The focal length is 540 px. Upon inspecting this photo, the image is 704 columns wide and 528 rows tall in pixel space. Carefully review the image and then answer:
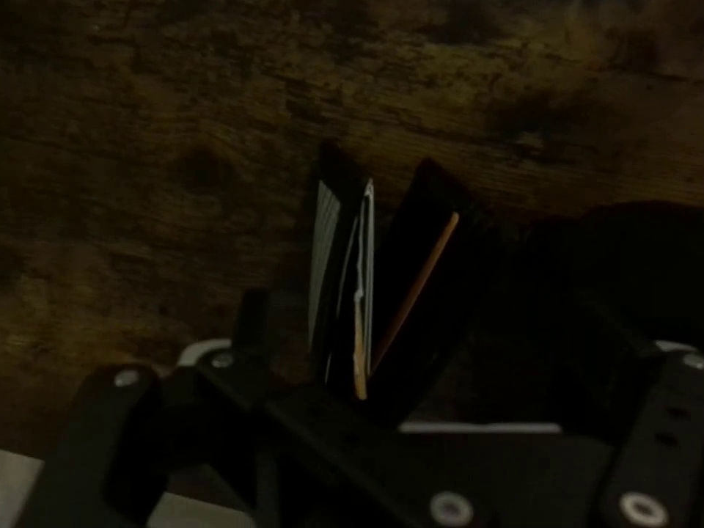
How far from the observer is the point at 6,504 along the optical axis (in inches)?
13.64

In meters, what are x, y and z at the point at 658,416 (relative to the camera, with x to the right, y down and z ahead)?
(0.051, 0.026, 0.093)

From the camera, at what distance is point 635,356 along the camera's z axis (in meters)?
0.123

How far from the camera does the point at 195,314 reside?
307mm

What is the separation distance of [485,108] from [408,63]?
0.136 feet

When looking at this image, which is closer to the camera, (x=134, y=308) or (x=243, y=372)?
(x=243, y=372)

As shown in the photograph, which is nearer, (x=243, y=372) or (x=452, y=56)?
(x=243, y=372)

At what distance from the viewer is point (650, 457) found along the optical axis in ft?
0.271

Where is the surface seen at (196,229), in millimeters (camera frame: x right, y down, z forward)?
(-85, -19, 289)

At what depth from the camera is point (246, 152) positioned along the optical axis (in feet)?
0.892

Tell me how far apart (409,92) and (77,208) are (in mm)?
191

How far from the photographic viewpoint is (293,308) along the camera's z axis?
0.299 meters

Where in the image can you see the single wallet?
[396,293]

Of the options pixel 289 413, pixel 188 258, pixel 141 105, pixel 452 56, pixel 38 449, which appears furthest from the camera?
pixel 38 449

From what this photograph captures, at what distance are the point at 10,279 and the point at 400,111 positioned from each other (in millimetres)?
250

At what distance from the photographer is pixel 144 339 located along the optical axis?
31.7 cm

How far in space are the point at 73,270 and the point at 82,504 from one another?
265 millimetres

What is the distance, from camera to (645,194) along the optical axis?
25.8 centimetres
